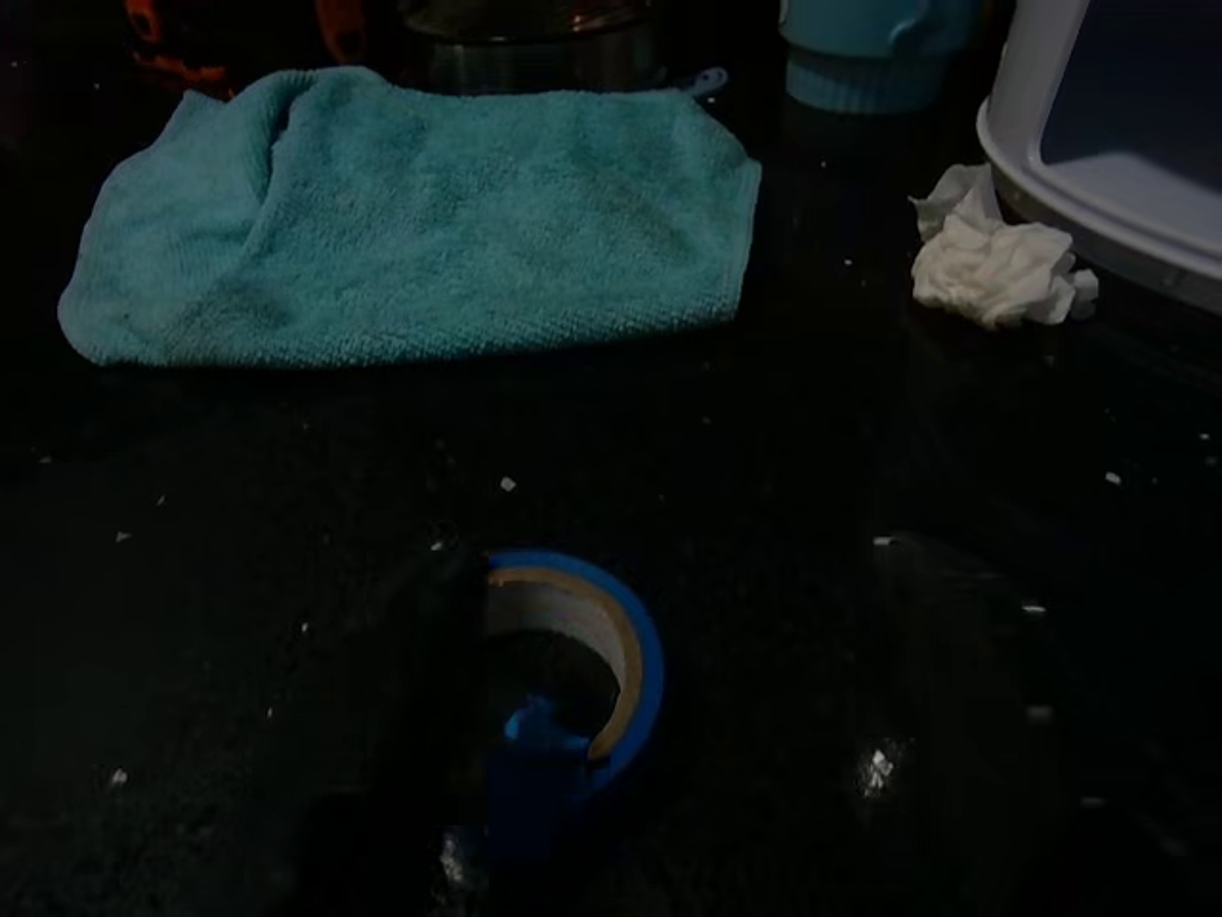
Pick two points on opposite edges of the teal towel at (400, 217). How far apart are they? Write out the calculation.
True span: about 23.2 cm
Endpoints: (88, 217), (753, 217)
Span in pixels = 753 - 88 = 665 px
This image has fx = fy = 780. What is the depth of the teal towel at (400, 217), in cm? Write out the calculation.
Distance from the camera = focal length * true span / span in pixels = 780 * 23.2 / 665 = 27.2 cm
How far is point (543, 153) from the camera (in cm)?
27.7
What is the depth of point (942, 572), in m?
0.094
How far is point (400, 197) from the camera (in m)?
0.264
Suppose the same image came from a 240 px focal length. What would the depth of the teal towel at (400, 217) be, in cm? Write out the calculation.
Distance from the camera = focal length * true span / span in pixels = 240 * 23.2 / 665 = 8.4 cm
